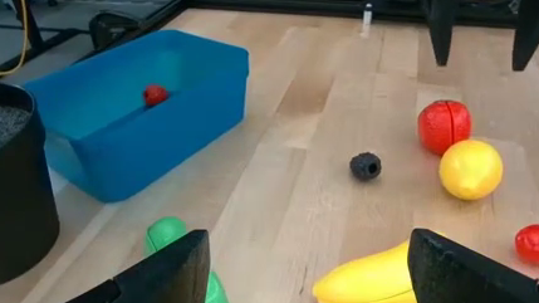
Question: To center the banana at (368, 288) on the gripper's axis, what sideways and vertical motion is required?
Answer: Right by 43 mm, down by 76 mm

Question: How far ahead of the fingertips is the banana at (368, 288), measured along the gripper's pointing direction?
Answer: 93 mm

